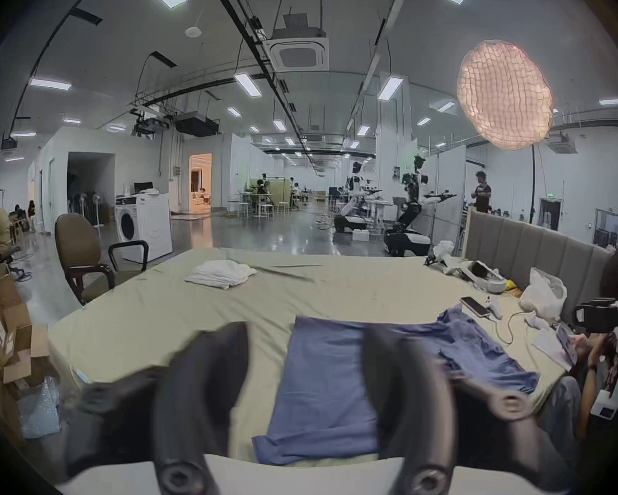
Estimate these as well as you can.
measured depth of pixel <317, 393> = 1 ft
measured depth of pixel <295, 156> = 24 ft
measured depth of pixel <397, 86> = 11 ft
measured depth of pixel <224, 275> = 3 ft
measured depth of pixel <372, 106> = 19 ft
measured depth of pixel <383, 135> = 18 ft
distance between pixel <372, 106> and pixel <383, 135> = 5 ft
